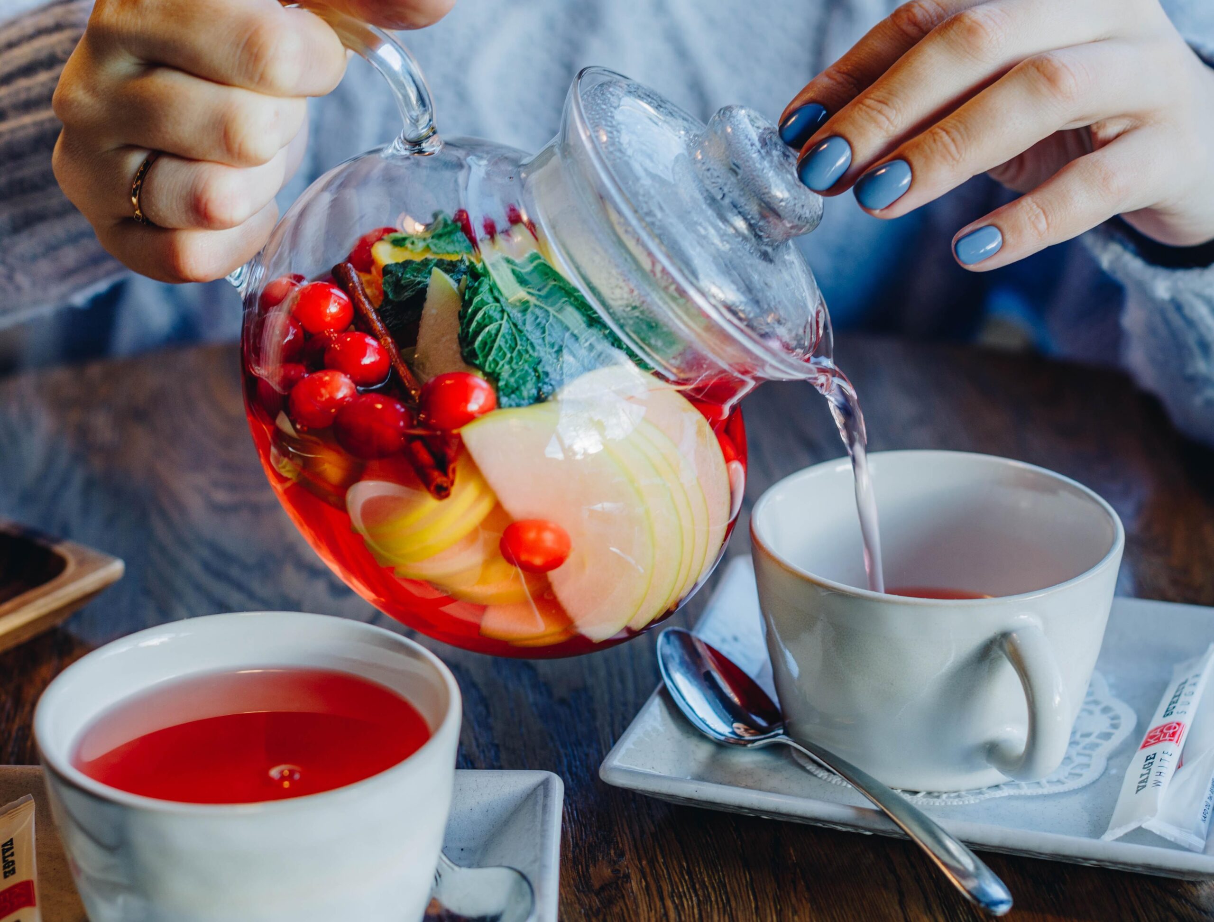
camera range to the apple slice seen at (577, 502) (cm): 39
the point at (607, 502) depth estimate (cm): 39
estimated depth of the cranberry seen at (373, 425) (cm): 38
